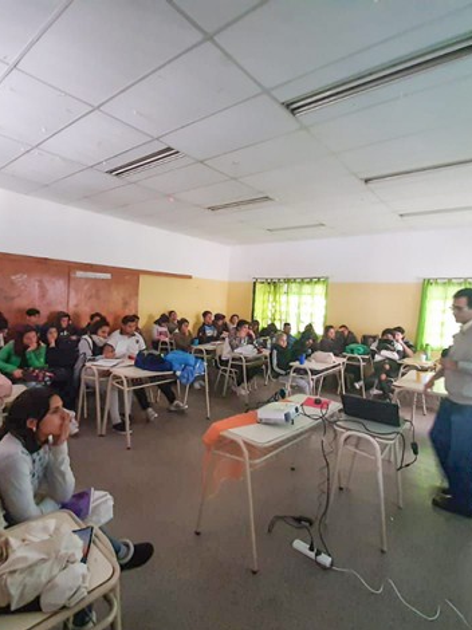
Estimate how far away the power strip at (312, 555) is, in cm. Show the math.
Edge pixels: (293, 540), (332, 565)
Physical span ≈ 27.6 cm
Apparent span = √((332 − 293)² + (565 − 540)²) = 46 px
Focal length ≈ 330 px
Depth = focal length × physical span / apparent span = 330 × 27.6 / 46 = 198.0 cm
